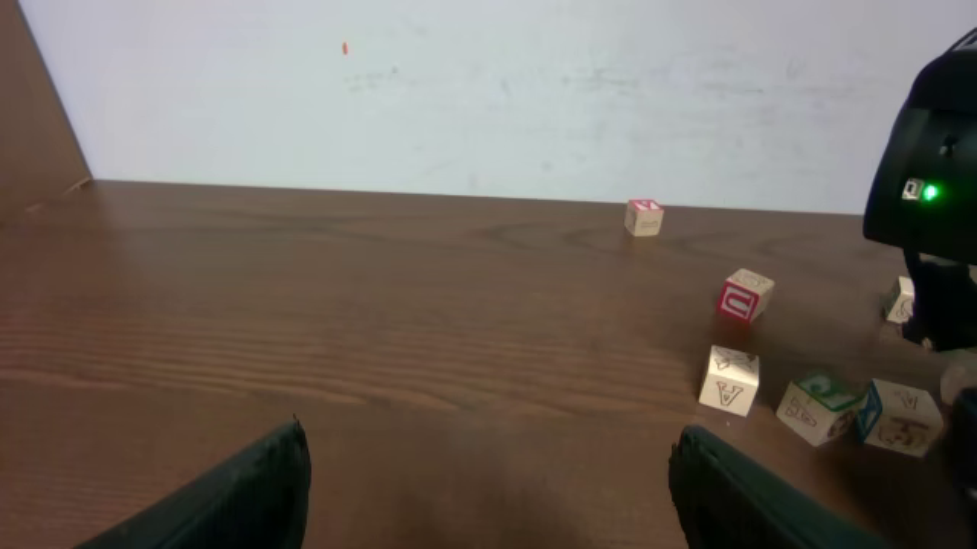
Quick check: how far is the pale block near (730, 383) from the pale cube near (819, 404)?
A: 12 mm
B: 6 mm
C: 49 mm
D: 24 mm
Answer: C
What gripper opening do I need for the pale cube near (819, 404)?
A: 43 mm
B: 89 mm
C: 183 mm
Answer: A
